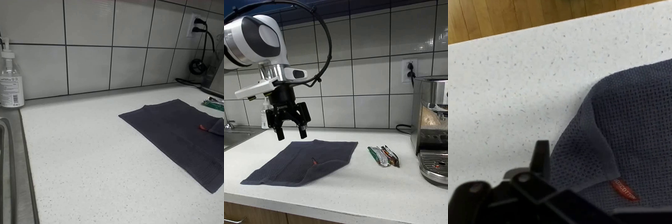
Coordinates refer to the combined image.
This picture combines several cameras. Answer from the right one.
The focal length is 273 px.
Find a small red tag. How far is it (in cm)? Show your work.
Position in the image: (625, 189)
Edge pixels: (613, 180), (634, 200)
Size in the image = sqrt((634 - 613)^2 + (200 - 180)^2) = 29 px
Real size ≈ 3.5 cm
Distance = focal length * real size / size in the image = 273 * 3.5 / 29 = 32.9 cm
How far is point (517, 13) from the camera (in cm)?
115.6
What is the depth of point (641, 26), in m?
0.279
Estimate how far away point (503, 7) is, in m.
1.160
